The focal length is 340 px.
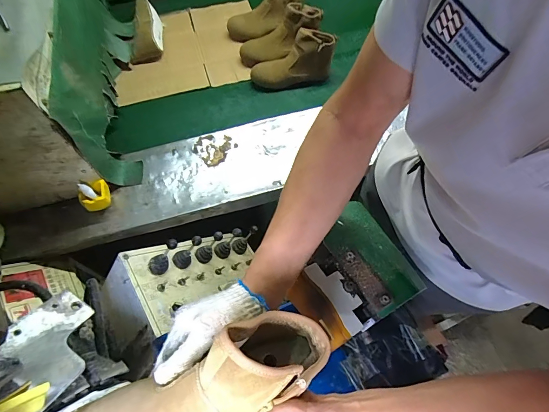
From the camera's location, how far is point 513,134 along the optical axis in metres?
0.236

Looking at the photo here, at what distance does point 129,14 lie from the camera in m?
1.288

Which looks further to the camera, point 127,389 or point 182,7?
point 182,7

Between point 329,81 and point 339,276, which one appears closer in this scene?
point 339,276

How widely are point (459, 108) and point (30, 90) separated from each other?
2.310 ft

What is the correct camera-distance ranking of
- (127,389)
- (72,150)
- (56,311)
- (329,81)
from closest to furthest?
(127,389) < (56,311) < (72,150) < (329,81)

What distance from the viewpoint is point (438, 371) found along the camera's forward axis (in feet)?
1.970

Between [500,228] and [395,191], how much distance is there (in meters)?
0.281

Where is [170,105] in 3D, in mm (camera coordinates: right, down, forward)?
(-332, -321, 1071)

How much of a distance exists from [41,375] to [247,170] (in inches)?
25.48

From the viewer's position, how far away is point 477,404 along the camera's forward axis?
12.49 inches

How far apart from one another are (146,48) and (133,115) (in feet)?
0.856

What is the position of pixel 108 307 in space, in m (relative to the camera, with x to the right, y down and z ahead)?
(-0.359, 0.220, 0.725)

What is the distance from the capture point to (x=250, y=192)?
0.874 meters

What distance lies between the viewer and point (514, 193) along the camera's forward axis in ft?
0.844

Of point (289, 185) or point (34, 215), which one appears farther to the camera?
point (34, 215)

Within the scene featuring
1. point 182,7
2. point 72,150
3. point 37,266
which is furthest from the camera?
point 182,7

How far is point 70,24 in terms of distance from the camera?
0.906m

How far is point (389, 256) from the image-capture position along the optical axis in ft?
1.603

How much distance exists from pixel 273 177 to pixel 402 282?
49.3cm

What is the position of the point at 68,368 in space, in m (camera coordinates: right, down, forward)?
(-0.212, 0.167, 0.345)

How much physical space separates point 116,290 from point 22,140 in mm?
351

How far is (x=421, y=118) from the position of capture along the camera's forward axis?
0.337 meters
